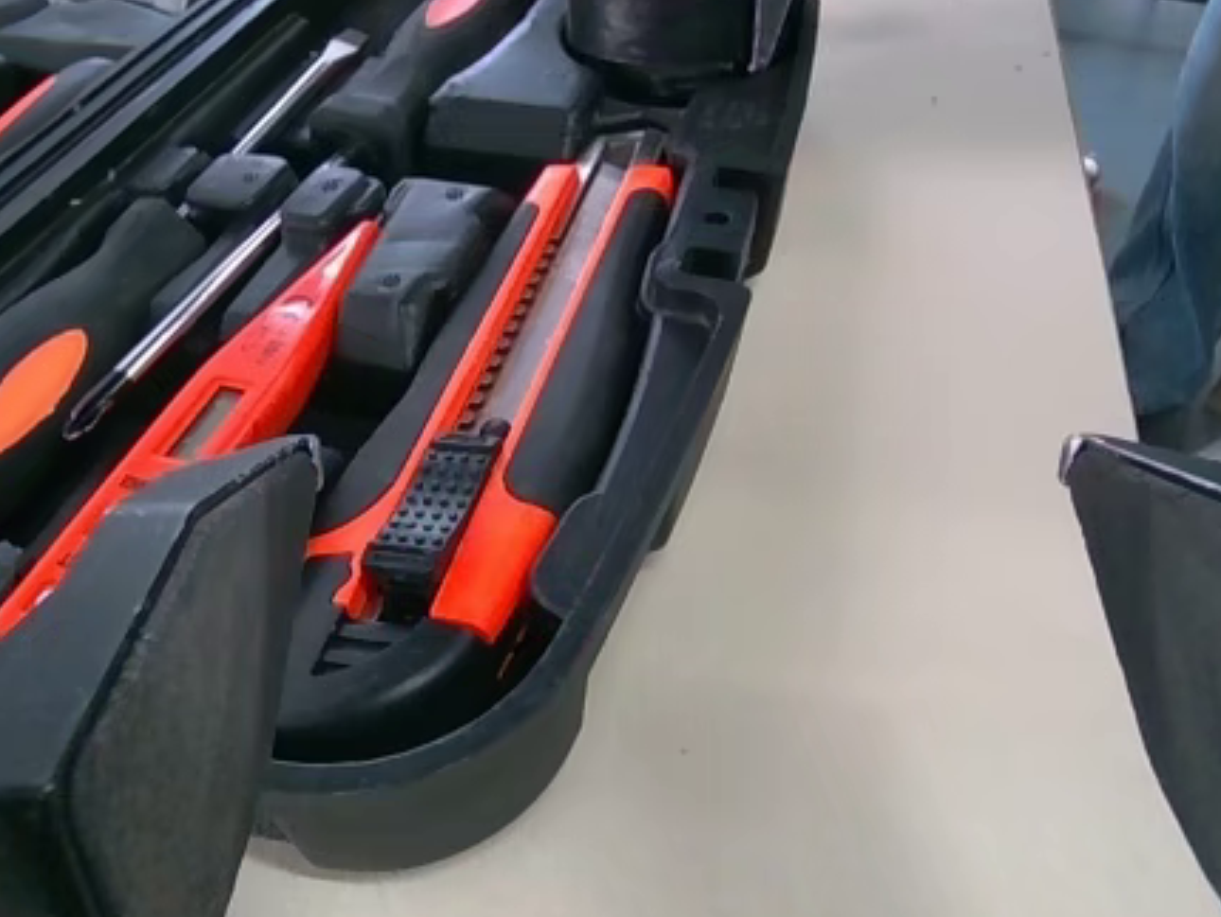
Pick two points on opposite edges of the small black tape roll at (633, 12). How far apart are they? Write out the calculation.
Real size ≈ 4.1 cm
Edges: (569, 12), (751, 12)
Size in pixels = 751 - 569 = 182 px
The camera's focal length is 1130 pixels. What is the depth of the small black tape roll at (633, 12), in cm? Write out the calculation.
Depth = focal length * real size / size in pixels = 1130 * 4.1 / 182 = 25.5 cm
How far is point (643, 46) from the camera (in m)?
0.25
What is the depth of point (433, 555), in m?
0.16
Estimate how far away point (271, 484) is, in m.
0.09
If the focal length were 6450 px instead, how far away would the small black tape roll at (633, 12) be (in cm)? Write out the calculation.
Depth = focal length * real size / size in pixels = 6450 * 4.1 / 182 = 145.3 cm
